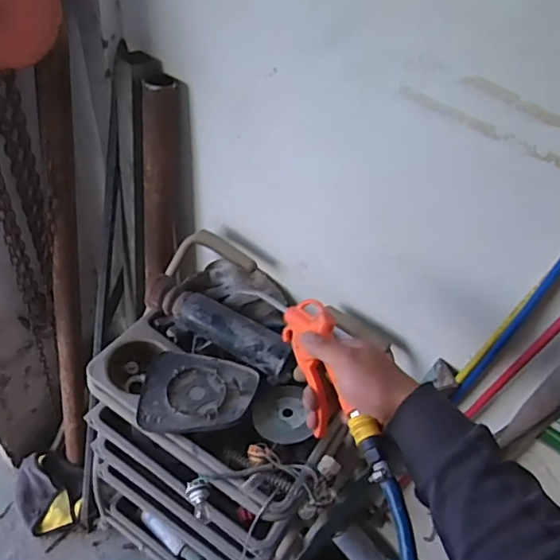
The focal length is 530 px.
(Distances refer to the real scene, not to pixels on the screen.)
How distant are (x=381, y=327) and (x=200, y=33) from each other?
476 millimetres

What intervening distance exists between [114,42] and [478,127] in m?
0.52

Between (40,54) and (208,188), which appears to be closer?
(40,54)

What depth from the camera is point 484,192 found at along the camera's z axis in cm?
59.2

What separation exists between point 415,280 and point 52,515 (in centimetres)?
112.2

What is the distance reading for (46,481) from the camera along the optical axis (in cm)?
132.2

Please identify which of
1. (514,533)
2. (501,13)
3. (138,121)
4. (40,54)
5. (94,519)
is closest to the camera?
(514,533)

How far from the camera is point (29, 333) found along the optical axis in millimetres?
1083

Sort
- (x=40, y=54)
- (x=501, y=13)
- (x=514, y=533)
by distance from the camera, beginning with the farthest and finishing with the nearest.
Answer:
1. (x=40, y=54)
2. (x=501, y=13)
3. (x=514, y=533)

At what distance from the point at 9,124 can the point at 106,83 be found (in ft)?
0.50

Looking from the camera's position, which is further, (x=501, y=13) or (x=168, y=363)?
(x=168, y=363)

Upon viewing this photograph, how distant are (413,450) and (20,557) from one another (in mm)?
1211

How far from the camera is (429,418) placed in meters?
0.45

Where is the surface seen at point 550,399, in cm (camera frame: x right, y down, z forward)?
(31.7, 14.1, 62.4)

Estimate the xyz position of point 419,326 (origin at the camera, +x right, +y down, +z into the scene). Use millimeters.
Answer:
(199, 67, 760)

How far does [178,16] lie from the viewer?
69.5 cm

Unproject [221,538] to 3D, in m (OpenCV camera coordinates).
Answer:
(-0.098, 0.429, 0.874)

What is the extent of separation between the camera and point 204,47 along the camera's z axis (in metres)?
0.70

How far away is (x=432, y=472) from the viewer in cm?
43.9

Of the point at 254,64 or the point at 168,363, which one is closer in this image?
the point at 254,64

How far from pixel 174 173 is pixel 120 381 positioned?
0.34 metres

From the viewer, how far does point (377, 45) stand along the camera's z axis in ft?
1.87

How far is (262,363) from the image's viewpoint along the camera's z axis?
2.583 ft
